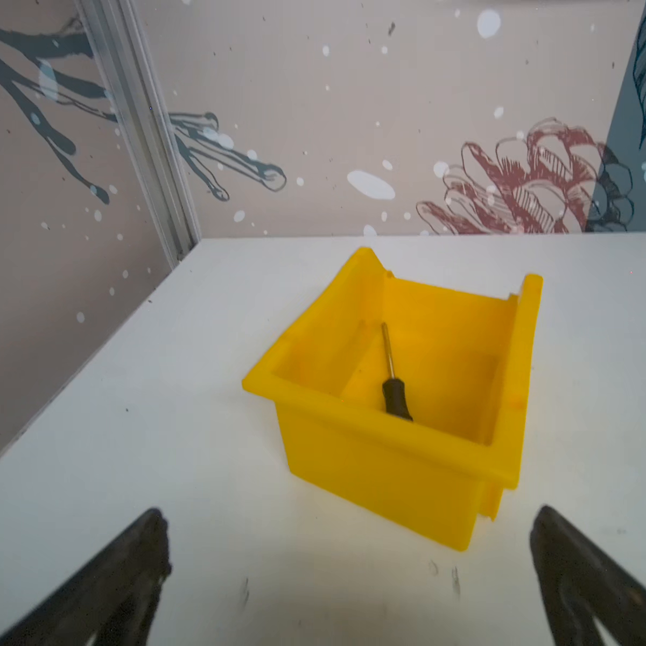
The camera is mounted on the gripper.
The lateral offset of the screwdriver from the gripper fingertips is 34 mm to the right.
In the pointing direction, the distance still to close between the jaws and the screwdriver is 134 mm.
